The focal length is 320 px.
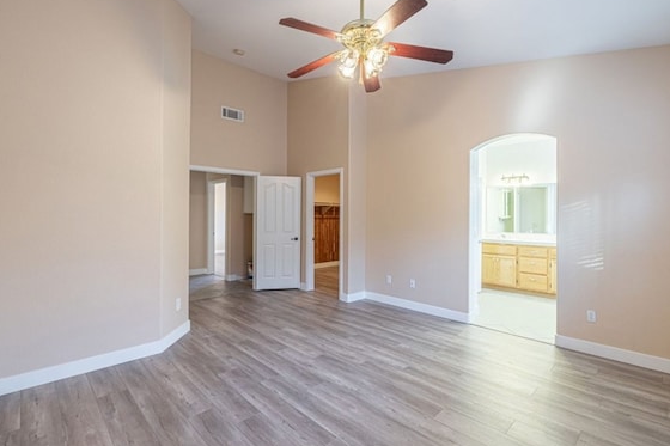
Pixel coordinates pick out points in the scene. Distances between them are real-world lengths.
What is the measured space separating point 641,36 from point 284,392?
14.5ft

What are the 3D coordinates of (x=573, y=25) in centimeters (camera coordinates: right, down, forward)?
(219, -181, 293)

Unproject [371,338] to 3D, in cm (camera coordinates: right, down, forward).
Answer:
(42, 132, 373)

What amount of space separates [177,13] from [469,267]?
4551 millimetres

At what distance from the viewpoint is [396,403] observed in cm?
247

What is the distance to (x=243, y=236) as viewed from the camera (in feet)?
22.4

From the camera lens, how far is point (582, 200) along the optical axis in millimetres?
3383

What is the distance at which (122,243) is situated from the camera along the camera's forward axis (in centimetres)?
308

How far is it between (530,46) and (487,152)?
11.0 ft

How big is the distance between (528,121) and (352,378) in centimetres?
339

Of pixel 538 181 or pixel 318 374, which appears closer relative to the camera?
pixel 318 374

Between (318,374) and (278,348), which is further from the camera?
(278,348)

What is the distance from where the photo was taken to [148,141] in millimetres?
3202

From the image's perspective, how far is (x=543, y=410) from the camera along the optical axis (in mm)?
2403

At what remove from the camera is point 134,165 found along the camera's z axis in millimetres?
3117

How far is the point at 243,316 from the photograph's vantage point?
4481mm

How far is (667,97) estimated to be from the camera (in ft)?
9.72

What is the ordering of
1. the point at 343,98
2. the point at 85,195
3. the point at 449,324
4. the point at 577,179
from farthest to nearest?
the point at 343,98 > the point at 449,324 > the point at 577,179 > the point at 85,195

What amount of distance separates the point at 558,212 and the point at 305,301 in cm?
362

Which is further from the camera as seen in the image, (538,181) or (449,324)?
(538,181)

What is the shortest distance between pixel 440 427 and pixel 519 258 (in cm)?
447

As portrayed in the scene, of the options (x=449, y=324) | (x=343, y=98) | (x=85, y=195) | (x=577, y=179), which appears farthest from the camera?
(x=343, y=98)

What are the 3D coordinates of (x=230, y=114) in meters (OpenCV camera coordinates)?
(-1.73, -1.81, 5.34)
